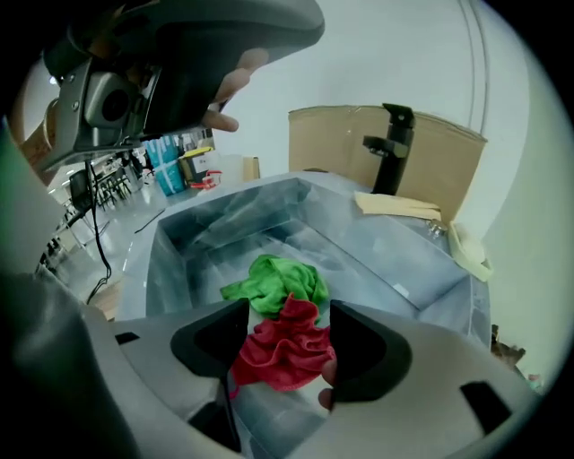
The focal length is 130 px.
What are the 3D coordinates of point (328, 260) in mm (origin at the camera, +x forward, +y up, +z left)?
(304, -63, -92)

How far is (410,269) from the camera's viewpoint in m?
0.192

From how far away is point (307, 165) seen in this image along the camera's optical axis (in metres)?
0.497

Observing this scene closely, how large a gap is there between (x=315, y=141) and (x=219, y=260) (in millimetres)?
479

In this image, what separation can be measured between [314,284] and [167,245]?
282 mm

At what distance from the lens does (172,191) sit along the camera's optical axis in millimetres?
1674

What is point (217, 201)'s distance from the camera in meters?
0.258

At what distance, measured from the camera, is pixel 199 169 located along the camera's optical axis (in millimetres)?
1540

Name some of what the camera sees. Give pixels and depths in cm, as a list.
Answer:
- green towel (273, 282): 19.7 cm
- red towel (284, 351): 13.4 cm
- sink (395, 279): 22.5 cm

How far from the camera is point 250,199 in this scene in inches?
11.96

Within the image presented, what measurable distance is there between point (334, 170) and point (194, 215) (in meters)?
0.413

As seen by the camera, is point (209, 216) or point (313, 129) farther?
point (313, 129)

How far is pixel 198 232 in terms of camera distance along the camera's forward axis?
26.3 centimetres

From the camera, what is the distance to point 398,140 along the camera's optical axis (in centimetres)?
16.1

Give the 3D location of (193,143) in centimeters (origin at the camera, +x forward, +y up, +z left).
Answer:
(272.0, 234.9, 251.3)

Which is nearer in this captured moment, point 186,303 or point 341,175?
point 186,303

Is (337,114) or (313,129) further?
(313,129)

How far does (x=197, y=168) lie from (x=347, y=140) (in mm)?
1941
